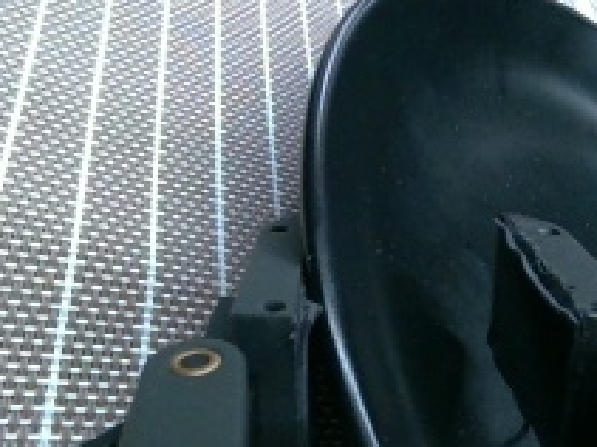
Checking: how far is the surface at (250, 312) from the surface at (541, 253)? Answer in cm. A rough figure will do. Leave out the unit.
4
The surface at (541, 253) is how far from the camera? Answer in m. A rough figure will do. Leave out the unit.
0.09
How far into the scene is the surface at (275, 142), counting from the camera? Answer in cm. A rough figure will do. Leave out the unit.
14
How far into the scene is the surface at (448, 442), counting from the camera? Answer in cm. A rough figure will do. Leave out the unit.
9
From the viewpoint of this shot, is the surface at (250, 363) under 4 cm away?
No
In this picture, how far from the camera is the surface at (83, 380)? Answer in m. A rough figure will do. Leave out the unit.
0.10
